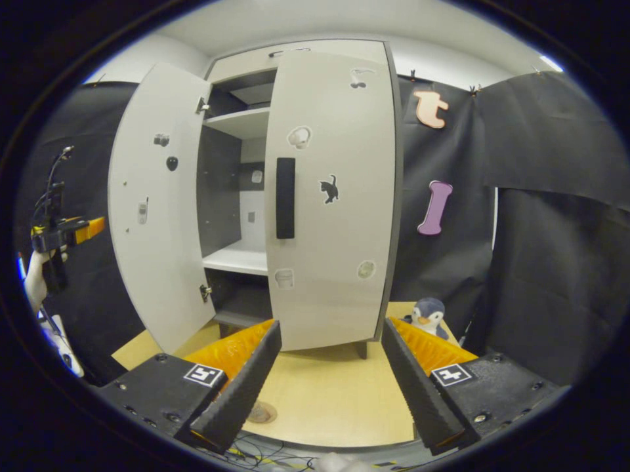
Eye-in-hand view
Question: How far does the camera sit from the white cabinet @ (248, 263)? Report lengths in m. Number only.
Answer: 0.509

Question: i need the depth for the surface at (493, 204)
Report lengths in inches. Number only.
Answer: 30.7

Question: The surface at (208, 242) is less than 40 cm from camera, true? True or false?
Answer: false

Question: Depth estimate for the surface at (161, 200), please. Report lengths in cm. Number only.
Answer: 34.7

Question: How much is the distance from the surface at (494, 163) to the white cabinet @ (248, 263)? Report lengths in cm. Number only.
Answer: 114.3

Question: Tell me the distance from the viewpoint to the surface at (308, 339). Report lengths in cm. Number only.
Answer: 47.4

